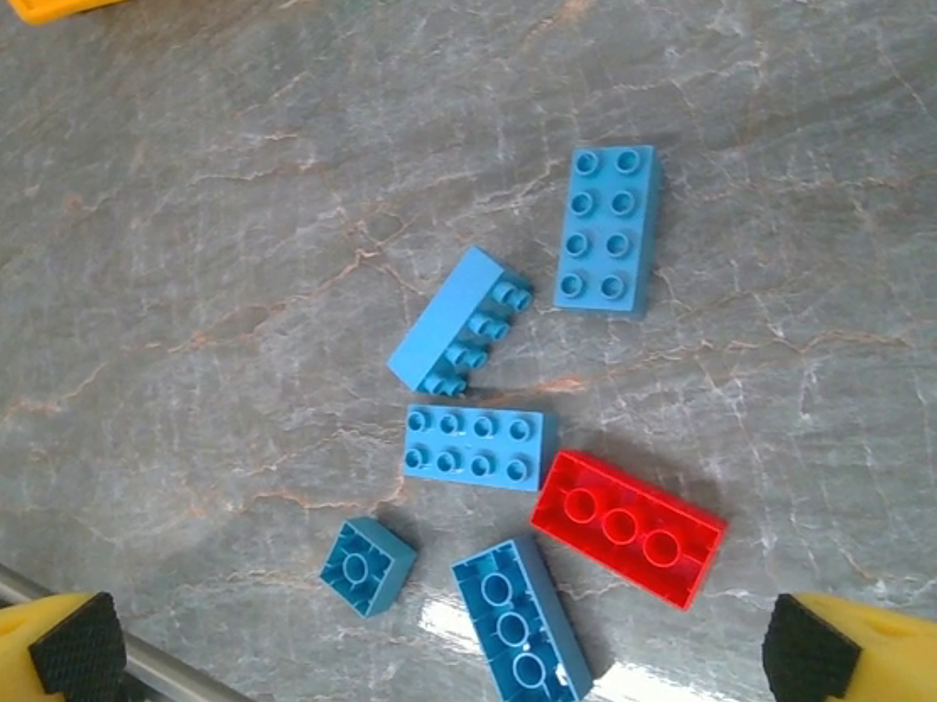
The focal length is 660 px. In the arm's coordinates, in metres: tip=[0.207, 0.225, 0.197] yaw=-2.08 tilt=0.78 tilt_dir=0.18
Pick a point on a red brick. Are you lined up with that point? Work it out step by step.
Red brick: at (627, 527)
Spot straight below the gripper: (689, 522)
Gap right in the picture ≈ -0.023 m
Gap up in the picture ≈ -0.002 m
Picture right, in the arm's axes = (cos(yaw), sin(yaw)) = (cos(-2.08), sin(-2.08)) = (-0.487, -0.873)
Picture up, in the arm's axes = (-sin(yaw), cos(yaw)) = (0.873, -0.487)
Move = gap right · picture right + gap up · picture up = -0.023 · (-0.487, -0.873) + (-0.002) · (0.873, -0.487) = (0.009, 0.021) m
Goal = tip + move = (0.207, 0.225) + (0.009, 0.021) = (0.216, 0.246) m
Distance to move = √(0.009² + 0.021²) = 0.023 m
Lined up (within 0.02 m)? 0.023 ≥ 0.02, so no
